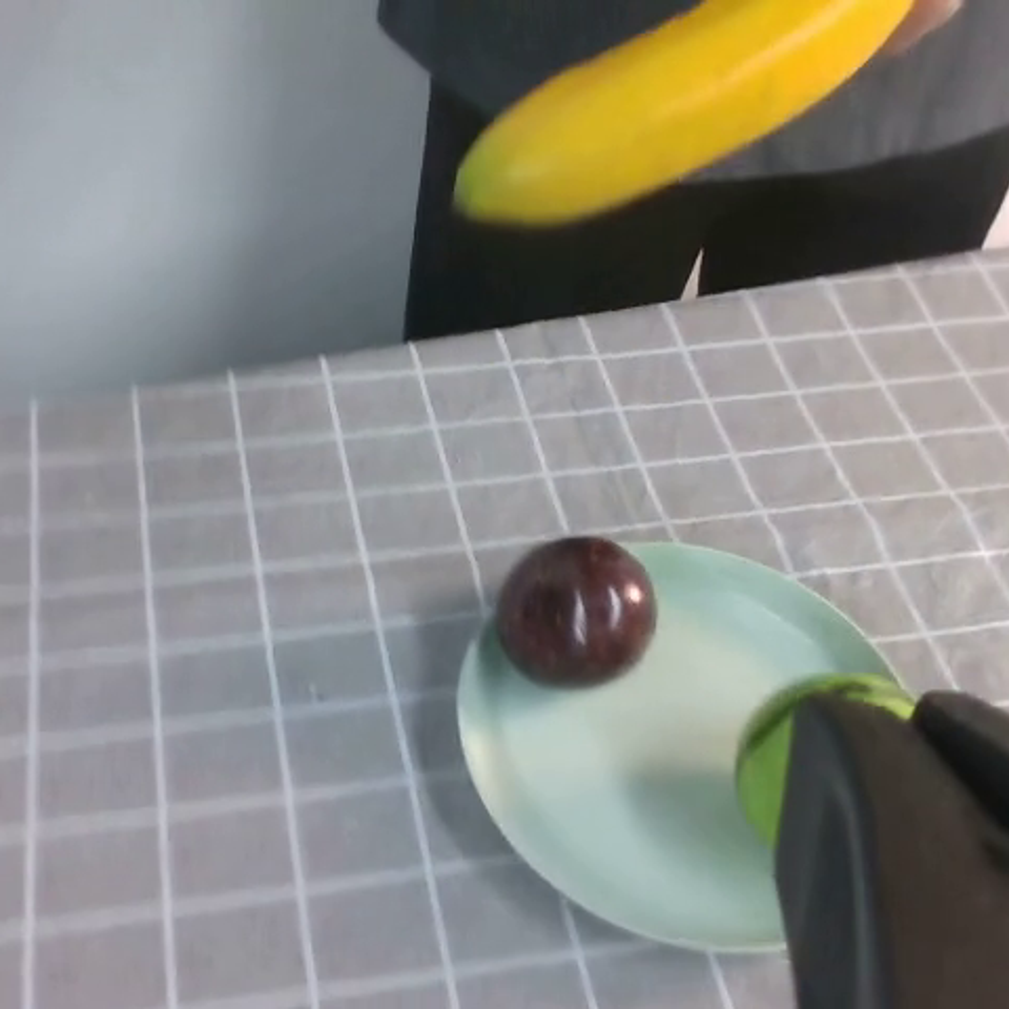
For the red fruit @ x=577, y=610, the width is 6.5 centimeters.
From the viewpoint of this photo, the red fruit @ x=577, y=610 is 51.1 centimeters away.
